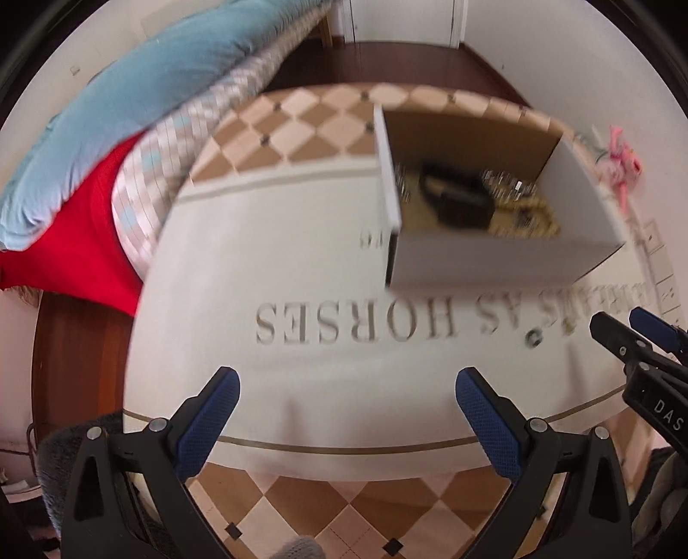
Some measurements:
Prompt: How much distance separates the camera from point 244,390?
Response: 168 millimeters

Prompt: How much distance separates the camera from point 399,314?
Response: 178 millimeters

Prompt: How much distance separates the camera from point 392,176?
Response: 131 millimeters

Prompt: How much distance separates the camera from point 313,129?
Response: 260 millimeters

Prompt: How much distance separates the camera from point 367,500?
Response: 134 millimeters

